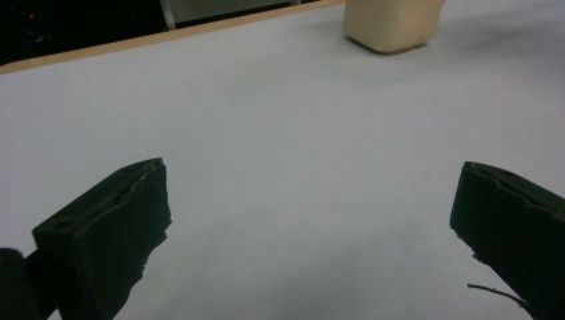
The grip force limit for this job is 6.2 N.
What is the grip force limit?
6.2 N
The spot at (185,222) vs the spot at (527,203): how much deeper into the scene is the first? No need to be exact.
I'd say 4in.
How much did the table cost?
The photo can't tell me that.
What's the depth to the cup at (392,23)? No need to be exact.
That's 11in.
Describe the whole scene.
A white tabletop with a light brown edge fills most of the view, and the lower part of a cream-coloured object stands on it at the upper right. Dark gripper fingers come in from the left and right sides, with nothing held between them. Beyond the table's edge at the upper left, the background is dark.
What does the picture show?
A mostly bare white tabletop seen between two dark gripper fingers, with part of a cream-coloured object near the top edge.
